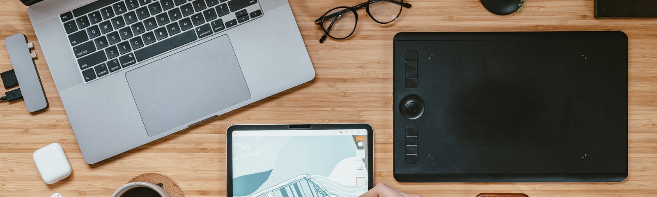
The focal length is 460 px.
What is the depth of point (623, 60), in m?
0.68
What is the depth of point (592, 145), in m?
0.68
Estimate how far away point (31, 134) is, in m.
0.70
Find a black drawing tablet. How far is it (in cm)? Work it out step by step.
Location: (511, 106)
Endpoints: (393, 108), (625, 106)
Size in the image = √((625 - 393)² + (108 - 106)²) = 232 px
True size ≈ 34.4 cm
Distance = focal length · true size / size in the image = 460 · 34.4 / 232 = 68.2 cm
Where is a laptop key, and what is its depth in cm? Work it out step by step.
Location: (165, 45)
Endpoints: (136, 56), (195, 35)
Size in the image = √((195 - 136)² + (56 - 35)²) = 63 px
True size ≈ 9.1 cm
Distance = focal length · true size / size in the image = 460 · 9.1 / 63 = 66.4 cm
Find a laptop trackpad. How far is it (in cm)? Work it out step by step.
Location: (187, 85)
Endpoints: (137, 105), (238, 65)
Size in the image = √((238 - 137)² + (105 - 65)²) = 109 px
True size ≈ 15.9 cm
Distance = focal length · true size / size in the image = 460 · 15.9 / 109 = 67.1 cm
